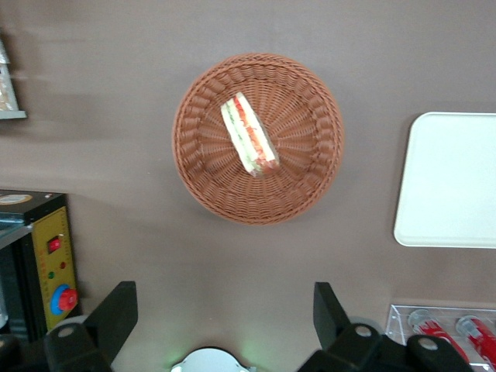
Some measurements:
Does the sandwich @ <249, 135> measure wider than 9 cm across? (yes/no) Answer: no
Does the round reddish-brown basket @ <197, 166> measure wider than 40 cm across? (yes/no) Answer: no
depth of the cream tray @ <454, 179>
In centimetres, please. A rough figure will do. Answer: 58 cm
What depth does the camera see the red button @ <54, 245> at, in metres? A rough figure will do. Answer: 0.59 m
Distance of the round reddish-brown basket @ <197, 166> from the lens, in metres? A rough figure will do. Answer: 0.56 m
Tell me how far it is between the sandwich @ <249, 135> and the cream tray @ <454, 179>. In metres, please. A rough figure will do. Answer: 0.41 m
